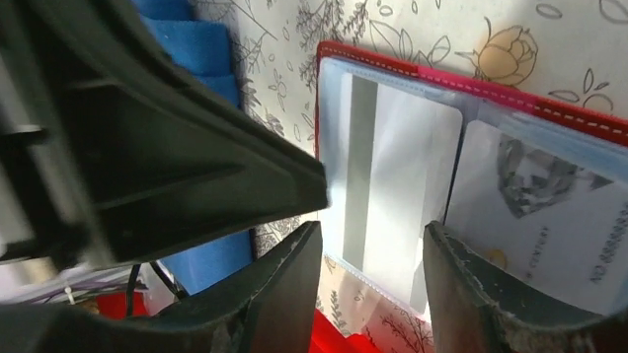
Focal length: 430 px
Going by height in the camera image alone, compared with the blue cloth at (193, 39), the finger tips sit lower.
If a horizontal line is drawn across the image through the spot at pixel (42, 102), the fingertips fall below it.
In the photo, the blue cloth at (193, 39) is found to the left of the gripper.
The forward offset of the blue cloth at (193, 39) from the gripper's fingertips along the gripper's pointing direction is 5.0 in.
